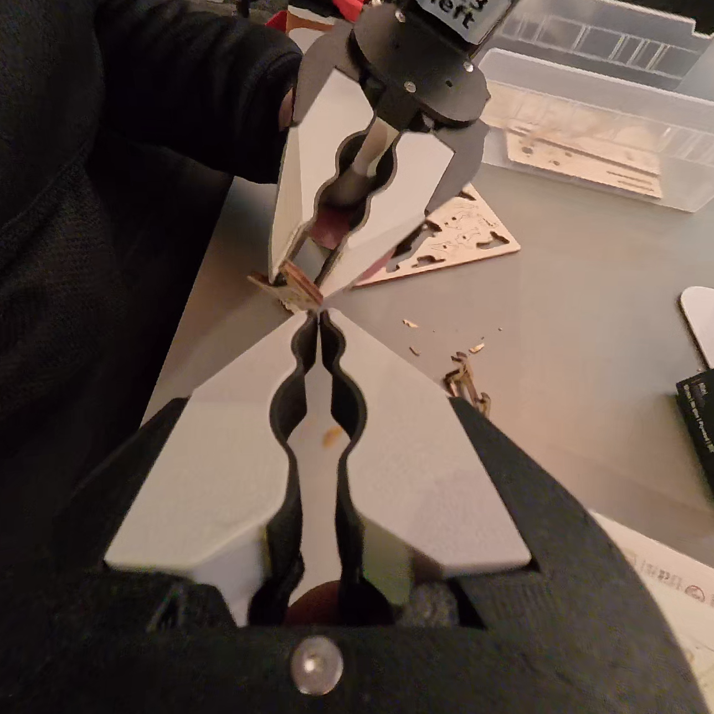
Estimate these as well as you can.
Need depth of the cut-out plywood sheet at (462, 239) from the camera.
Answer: approx. 38.6 centimeters
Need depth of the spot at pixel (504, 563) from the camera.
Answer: approx. 6.6 centimeters
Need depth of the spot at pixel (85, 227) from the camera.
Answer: approx. 22.1 centimeters
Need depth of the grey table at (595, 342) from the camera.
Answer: approx. 35.7 centimeters
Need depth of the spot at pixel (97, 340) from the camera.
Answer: approx. 24.7 centimeters
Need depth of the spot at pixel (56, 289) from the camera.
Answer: approx. 20.5 centimeters
